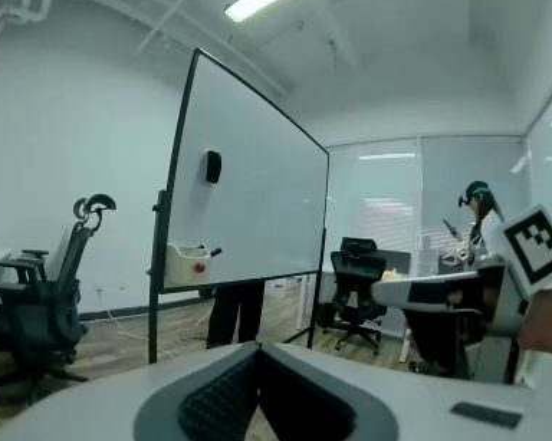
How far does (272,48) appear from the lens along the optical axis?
105.86 inches

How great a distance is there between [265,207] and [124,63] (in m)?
2.524

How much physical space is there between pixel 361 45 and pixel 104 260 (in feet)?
13.695

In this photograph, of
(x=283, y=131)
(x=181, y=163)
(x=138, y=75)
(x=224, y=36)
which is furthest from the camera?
(x=224, y=36)

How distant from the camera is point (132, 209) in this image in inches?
82.49

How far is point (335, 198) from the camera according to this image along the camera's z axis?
2.911 meters

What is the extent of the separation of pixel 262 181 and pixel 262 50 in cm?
287.4

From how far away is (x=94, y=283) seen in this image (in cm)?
174.3

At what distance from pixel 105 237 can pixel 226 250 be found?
6.123ft

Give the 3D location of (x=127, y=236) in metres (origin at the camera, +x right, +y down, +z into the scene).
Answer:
(-1.615, 0.154, 2.045)

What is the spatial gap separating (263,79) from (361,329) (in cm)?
381.1

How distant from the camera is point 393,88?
260.8cm

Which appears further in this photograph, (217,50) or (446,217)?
(217,50)

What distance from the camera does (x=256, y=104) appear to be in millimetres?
960

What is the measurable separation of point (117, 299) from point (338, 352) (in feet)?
7.871

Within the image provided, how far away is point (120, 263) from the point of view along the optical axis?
198.0 centimetres

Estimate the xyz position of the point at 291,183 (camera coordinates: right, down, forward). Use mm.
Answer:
(86, -211, 1217)

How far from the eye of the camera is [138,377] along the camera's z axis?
0.060 metres

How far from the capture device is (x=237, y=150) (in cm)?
87.4

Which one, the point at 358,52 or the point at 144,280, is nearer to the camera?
the point at 144,280

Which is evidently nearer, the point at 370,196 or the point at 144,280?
the point at 144,280

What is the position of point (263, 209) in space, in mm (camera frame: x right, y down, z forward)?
(-57, -55, 1022)

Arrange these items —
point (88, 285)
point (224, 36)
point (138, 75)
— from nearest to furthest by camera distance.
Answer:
point (88, 285), point (138, 75), point (224, 36)
